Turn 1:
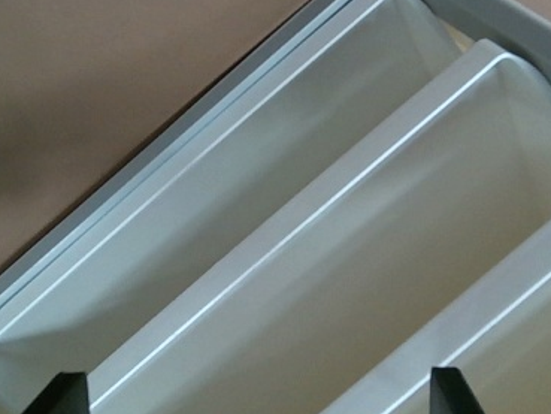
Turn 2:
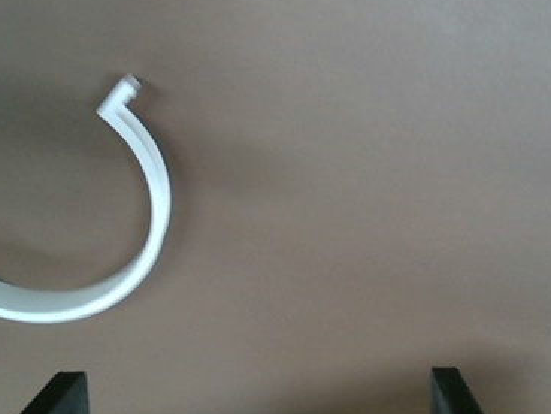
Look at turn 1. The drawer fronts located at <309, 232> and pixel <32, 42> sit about 123 mm from each other.
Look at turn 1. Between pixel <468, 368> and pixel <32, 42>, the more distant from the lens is pixel <32, 42>.
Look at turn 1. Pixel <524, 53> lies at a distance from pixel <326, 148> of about 108 mm.
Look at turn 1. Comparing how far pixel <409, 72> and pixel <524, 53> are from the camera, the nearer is pixel <524, 53>.
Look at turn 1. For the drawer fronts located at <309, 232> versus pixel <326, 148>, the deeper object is pixel <326, 148>.
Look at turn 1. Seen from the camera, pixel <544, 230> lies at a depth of 166 mm.
